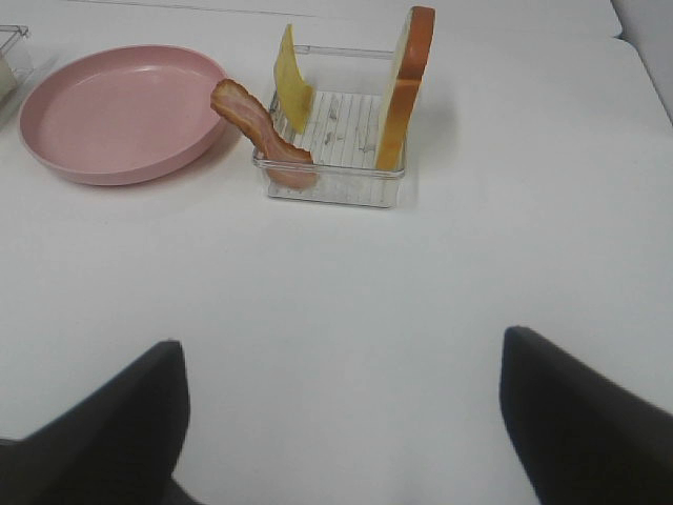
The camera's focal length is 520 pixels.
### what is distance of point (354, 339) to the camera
roughly 39.3 cm

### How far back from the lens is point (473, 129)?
roughly 54.9 cm

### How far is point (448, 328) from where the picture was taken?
roughly 39.9 cm

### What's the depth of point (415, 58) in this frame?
roughly 42.5 cm

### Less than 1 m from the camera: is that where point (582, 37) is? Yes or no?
yes

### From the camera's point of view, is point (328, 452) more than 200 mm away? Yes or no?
yes

